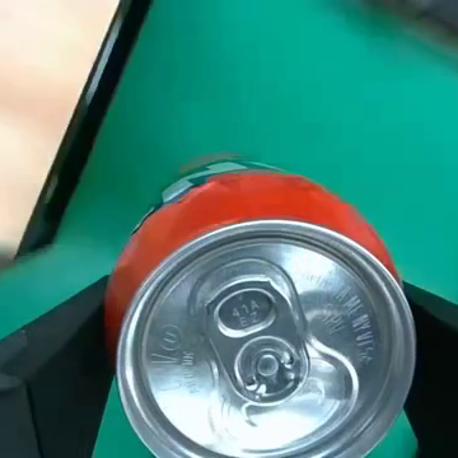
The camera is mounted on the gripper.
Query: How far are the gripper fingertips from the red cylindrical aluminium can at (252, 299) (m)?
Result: 0.033 m
